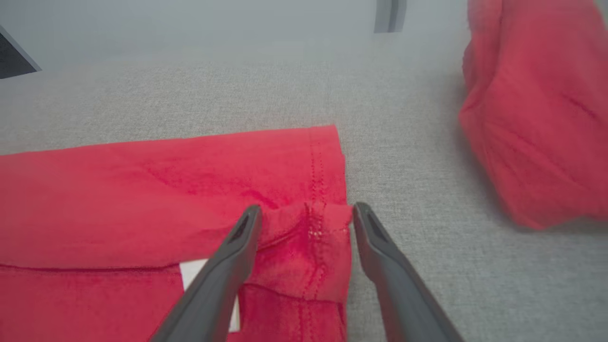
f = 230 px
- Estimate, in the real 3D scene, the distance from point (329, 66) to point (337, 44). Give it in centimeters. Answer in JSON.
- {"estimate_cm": 5.0}
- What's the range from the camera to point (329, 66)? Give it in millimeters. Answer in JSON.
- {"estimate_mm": 233}
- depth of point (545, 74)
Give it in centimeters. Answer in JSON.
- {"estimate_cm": 11.4}
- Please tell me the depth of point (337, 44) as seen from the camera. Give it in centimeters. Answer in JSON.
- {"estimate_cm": 26.0}
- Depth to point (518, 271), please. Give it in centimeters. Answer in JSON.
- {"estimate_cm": 11.1}
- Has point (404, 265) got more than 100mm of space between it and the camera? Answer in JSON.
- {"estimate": false}
